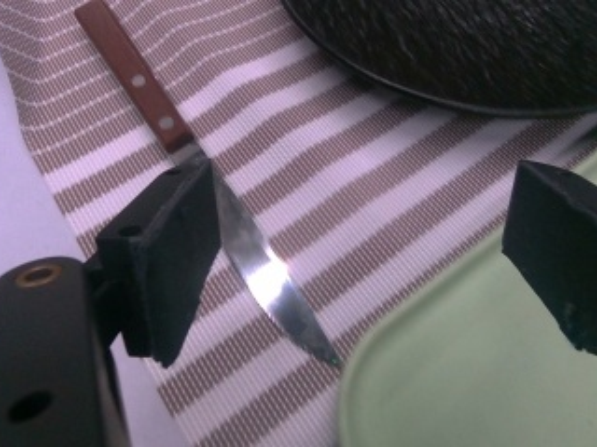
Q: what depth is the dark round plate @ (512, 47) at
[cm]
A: Around 16.6 cm.
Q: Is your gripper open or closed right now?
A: Your gripper is open, with a wide gap between its two dark fingers.
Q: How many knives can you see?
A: There is one knife in view.
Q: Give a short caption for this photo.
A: Knife on a striped cloth between gripper fingers
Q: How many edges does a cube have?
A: A cube has twelve edges.
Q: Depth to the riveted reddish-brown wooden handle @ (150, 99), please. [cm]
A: Around 18.0 cm.
